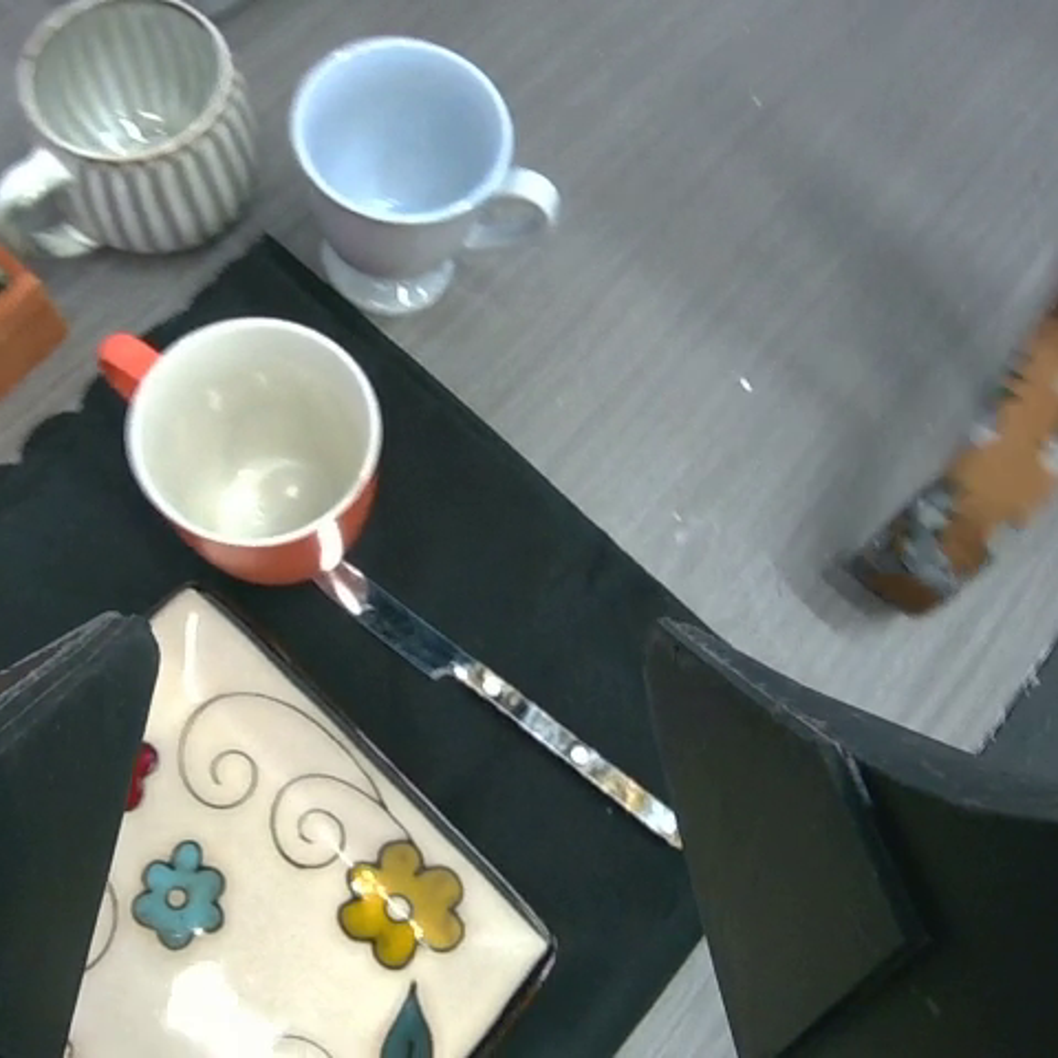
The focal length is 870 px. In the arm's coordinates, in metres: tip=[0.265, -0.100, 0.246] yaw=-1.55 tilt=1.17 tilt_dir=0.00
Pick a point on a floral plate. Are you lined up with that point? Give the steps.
Floral plate: pixel (298, 913)
Spot straight below the gripper: (371, 729)
Gap right in the picture ≈ -0.027 m
Gap up in the picture ≈ -0.070 m
Picture right, in the arm's axes = (cos(yaw), sin(yaw)) = (cos(-1.55), sin(-1.55)) = (0.021, -1.000)
Picture up, in the arm's axes = (-sin(yaw), cos(yaw)) = (1.000, 0.021)
Move = gap right × picture right + gap up × picture up = -0.027 × (0.021, -1.000) + (-0.070) × (1.000, 0.021) = (-0.071, 0.026) m
New position = tip + move = (0.265, -0.100) + (-0.071, 0.026) = (0.194, -0.074) m
Distance to move = √((-0.071)² + 0.026²) = 0.076 m
Lined up (within 0.02 m)? 0.076 ≥ 0.02, so no
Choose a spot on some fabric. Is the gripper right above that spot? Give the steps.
Fabric: pixel (54, 541)
Spot straight below the gripper: (371, 729)
Gap right in the picture ≈ -0.137 m
Gap up in the picture ≈ 0.078 m
Picture right, in the arm's axes = (cos(yaw), sin(yaw)) = (cos(-1.55), sin(-1.55)) = (0.021, -1.000)
Picture up, in the arm's axes = (-sin(yaw), cos(yaw)) = (1.000, 0.021)
Move = gap right × picture right + gap up × picture up = -0.137 × (0.021, -1.000) + 0.078 × (1.000, 0.021) = (0.075, 0.139) m
New position = tip + move = (0.265, -0.100) + (0.075, 0.139) = (0.340, 0.039) m
Distance to move = √(0.075² + 0.139²) = 0.158 m
Lined up (within 0.02 m)? 0.158 ≥ 0.02, so no
